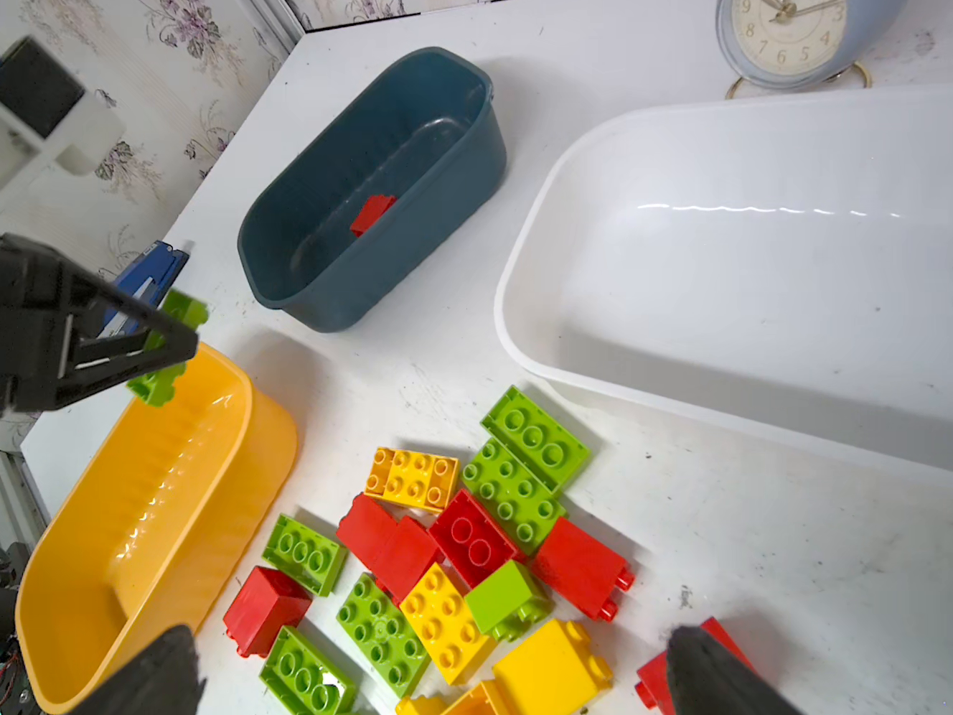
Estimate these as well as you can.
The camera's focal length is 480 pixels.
To blur out the part of the white tray near 823,272 for privacy, which half of the image should I blur, right or left?
Right
If the yellow brick near 435,609 were nudged slightly to the left in the image, would the gap between it and the red lego near 579,568 in the photo shrink?
No
Pushing the yellow brick near 435,609 away from the red lego near 579,568: right or left, camera view?
Left
In photo terms, if a rope tied to the white tray near 823,272 is pulled rightwards, does the white tray near 823,272 move toward the centre or away from the centre?
Away from the centre
